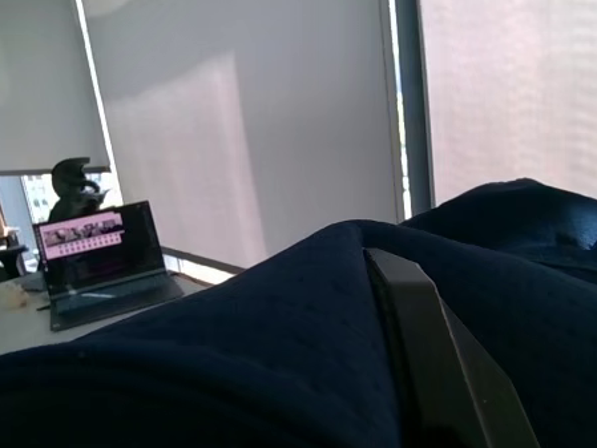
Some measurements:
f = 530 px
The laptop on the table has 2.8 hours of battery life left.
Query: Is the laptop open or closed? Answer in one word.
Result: Open
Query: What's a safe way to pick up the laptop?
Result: Support its base with both hands.
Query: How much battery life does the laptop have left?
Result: The laptop has 2.8 hours of battery life left.
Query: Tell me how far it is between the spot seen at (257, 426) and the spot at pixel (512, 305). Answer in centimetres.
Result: 5.9
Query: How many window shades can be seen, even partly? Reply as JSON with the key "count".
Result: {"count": 3}
